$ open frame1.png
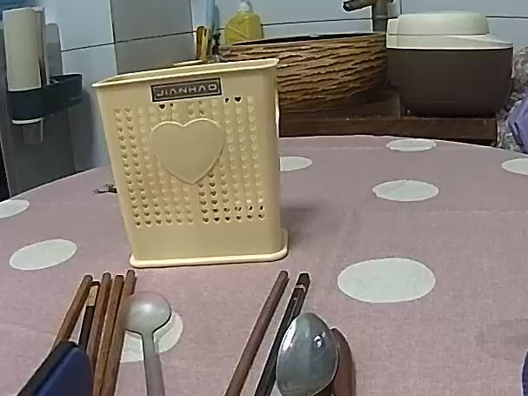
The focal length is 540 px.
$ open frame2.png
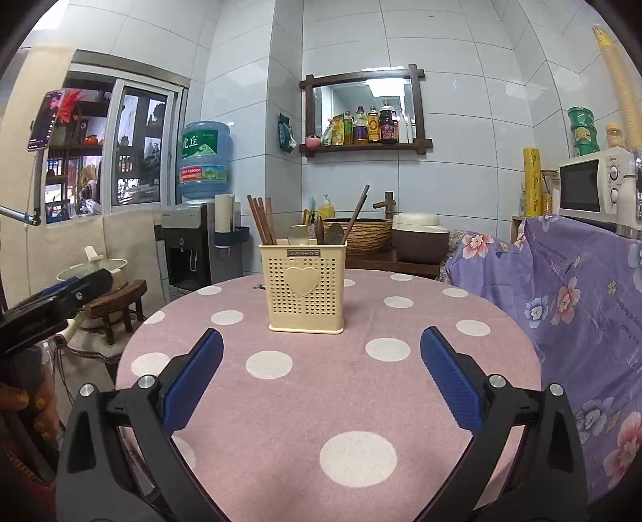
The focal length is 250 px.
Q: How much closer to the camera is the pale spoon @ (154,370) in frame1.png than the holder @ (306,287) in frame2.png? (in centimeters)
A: 11.0
